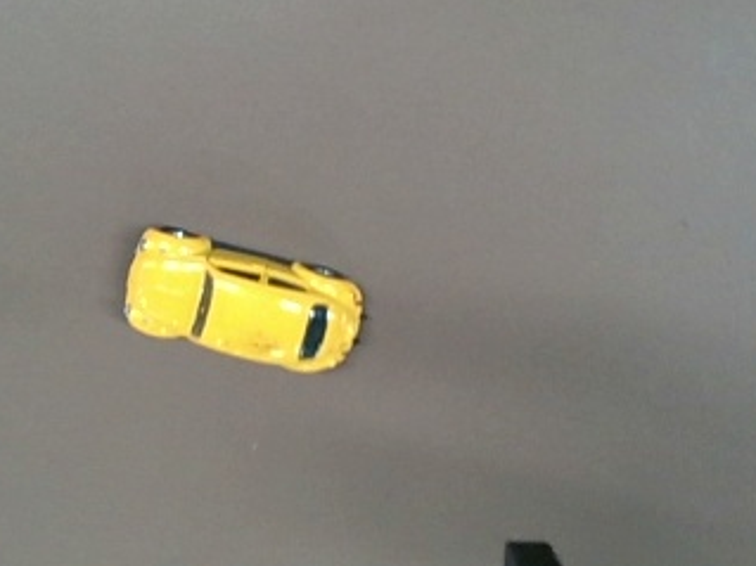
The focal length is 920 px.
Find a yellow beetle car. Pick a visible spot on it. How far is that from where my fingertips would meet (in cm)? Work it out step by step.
Where the fingertips would meet: at (241, 560), depth ≈ 16.4 cm
Yellow beetle car: at (245, 304), depth ≈ 39.5 cm
Ahead = object depth − fingertip depth = 39.5 − 16.4 = 23.1 cm
Right of the fingertips ≈ -1.4 cm
Down from the fingertips ≈ -2.6 cm
Straight-line distance = √(ahead² + right² + down²) = √(23.1² + (-1.4)² + (-2.6)²) = 23.3 cm
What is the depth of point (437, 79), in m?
0.409
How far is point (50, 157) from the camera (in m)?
0.422
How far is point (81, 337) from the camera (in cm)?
43.6
